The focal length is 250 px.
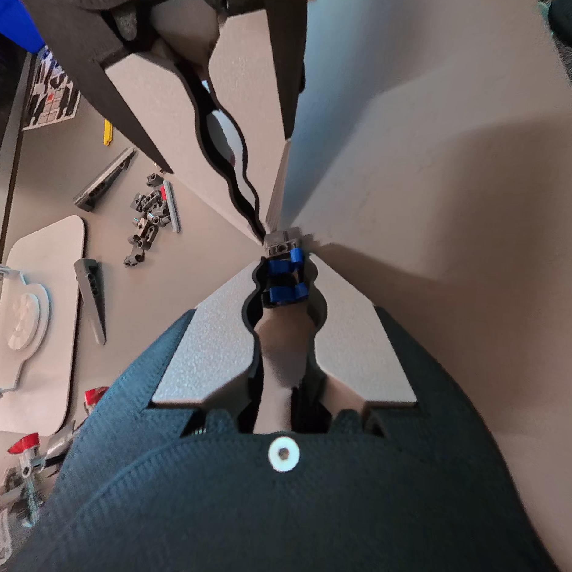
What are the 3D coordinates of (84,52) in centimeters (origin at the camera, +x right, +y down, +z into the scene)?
(-7.1, -8.2, 8.6)

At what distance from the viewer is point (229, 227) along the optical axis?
0.619ft

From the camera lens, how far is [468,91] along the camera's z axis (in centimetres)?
13.4

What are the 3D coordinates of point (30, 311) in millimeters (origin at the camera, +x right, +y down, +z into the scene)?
(-274, 27, 265)

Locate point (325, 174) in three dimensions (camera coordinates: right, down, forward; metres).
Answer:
(0.027, -0.074, 0.162)

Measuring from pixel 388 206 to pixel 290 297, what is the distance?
78 mm

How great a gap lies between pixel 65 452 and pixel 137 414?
0.608 ft

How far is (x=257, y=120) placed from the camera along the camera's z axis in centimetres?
10.4

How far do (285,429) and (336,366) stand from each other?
9.8 cm

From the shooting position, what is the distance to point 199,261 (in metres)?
0.195

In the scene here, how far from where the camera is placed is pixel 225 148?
0.474 feet

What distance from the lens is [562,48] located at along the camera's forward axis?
0.716m

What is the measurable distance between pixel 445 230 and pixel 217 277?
14.8 cm

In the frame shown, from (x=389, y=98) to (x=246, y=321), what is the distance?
0.165m

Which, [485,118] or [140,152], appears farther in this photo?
[140,152]

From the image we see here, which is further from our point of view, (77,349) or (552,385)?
(77,349)

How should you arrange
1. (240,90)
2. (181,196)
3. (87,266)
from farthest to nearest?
(87,266)
(181,196)
(240,90)

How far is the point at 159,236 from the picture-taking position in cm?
21.9

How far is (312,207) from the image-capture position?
0.533 ft

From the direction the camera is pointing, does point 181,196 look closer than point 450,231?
No

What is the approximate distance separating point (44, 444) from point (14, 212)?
323mm

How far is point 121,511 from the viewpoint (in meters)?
0.043

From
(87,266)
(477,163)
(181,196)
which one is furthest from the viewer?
(87,266)
